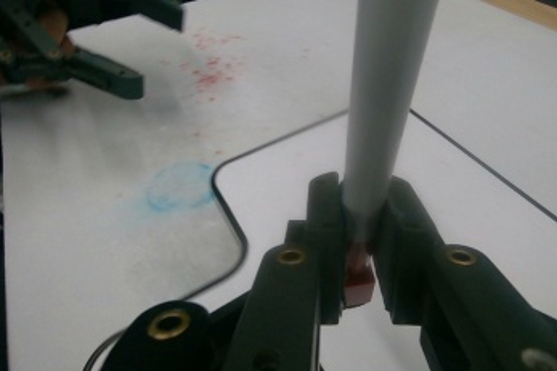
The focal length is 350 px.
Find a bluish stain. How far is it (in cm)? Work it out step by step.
Position in the image: (178, 190)
Endpoints: (147, 188), (208, 185)
Apparent size = √((208 − 147)² + (188 − 185)²) = 61 px
Physical size ≈ 4.1 cm
Depth = focal length × physical size ÷ apparent size = 350 × 4.1 ÷ 61 = 23.5 cm
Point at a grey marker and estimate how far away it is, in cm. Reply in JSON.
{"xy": [394, 20], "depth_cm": 5.5}
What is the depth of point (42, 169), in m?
0.248
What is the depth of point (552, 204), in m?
0.213
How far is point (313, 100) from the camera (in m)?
0.291
